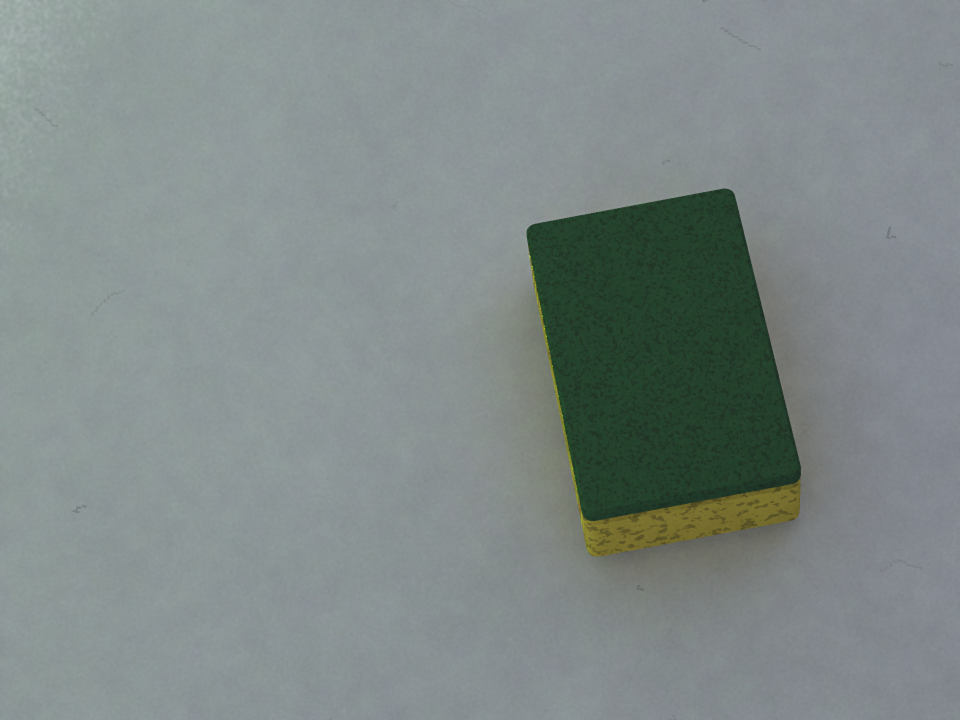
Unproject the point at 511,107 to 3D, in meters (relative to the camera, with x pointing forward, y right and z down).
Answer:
(0.932, 0.010, -0.083)

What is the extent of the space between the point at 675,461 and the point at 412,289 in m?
0.12

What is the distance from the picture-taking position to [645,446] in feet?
2.74

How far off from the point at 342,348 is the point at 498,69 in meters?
0.11

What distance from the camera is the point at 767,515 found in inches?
33.37

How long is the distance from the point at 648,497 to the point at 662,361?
45 millimetres

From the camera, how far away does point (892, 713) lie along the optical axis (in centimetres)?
82.5

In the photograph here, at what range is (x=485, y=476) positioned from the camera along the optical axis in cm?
87.1

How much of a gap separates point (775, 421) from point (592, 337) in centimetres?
6.1

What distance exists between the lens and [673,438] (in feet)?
2.74

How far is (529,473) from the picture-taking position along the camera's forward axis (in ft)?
2.86

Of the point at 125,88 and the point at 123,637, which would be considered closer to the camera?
the point at 123,637

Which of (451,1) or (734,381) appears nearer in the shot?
(734,381)

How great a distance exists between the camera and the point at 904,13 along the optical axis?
93.6cm

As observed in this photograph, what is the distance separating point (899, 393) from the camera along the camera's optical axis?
87.2 centimetres

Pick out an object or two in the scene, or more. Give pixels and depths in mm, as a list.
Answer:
- sponge (664, 373): 845 mm

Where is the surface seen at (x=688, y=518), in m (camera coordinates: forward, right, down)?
(0.840, 0.062, 0.047)
